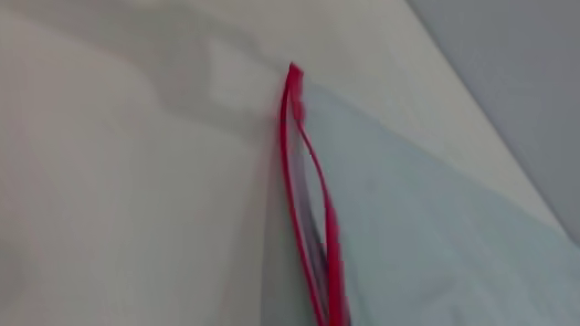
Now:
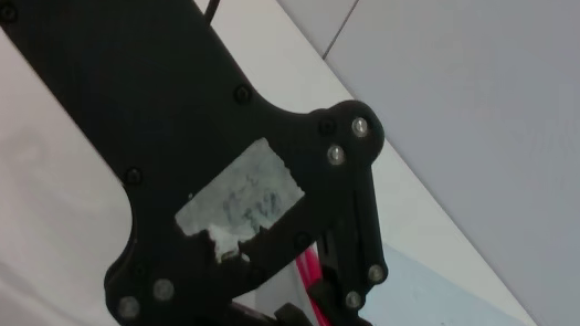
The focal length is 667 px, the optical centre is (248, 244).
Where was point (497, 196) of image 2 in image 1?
[563, 121]
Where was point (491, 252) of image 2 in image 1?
[548, 182]
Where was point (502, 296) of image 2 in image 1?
[556, 228]
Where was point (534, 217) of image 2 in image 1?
out of view
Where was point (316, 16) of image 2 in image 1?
out of view
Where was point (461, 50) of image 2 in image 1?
out of view
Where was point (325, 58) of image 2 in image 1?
out of view
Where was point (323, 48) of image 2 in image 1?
out of view
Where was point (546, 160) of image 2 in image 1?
out of view
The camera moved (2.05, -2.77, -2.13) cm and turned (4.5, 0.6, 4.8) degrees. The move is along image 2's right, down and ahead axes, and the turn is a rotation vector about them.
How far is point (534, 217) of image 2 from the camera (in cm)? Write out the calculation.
Match in image 1: out of view, so can't triangulate
Depth: about 44.5 cm
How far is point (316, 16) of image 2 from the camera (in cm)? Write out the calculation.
Match in image 1: out of view, so can't triangulate
Depth: about 59.6 cm
